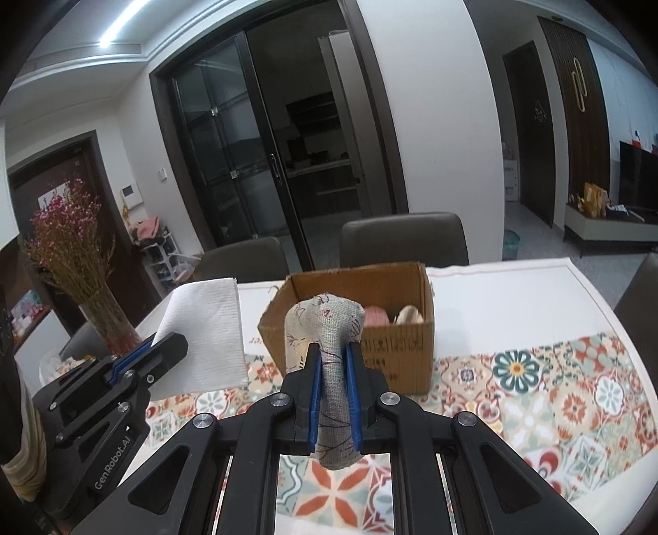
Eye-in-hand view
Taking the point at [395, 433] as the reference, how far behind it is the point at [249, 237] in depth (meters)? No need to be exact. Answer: 1.8
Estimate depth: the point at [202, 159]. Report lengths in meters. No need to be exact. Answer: 1.5
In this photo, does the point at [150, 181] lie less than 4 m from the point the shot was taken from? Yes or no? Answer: yes
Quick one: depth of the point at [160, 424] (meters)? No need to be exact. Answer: 0.4
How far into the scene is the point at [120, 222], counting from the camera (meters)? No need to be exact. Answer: 1.5
